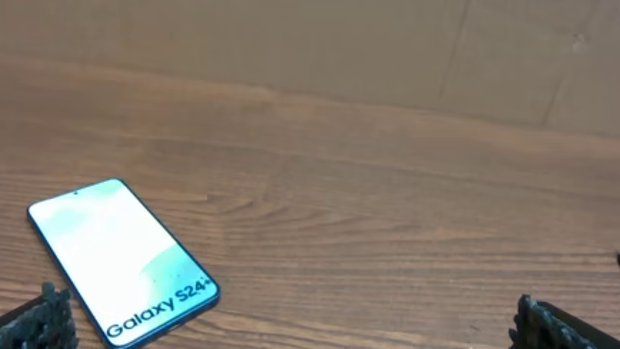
### Which object, the point at (35, 248) or the point at (180, 89), has more distance to the camera?
Options: the point at (35, 248) | the point at (180, 89)
the point at (180, 89)

### Roughly how much farther back than the point at (212, 318) is the point at (6, 193)?
Options: 2 inches | 3 inches | 5 inches
3 inches

### What depth would a depth sensor at the camera report for the point at (56, 60)?
Options: 15 inches | 24 inches | 38 inches
24 inches

### What depth does the camera see the point at (112, 57) at?
Options: 24 inches | 17 inches
24 inches

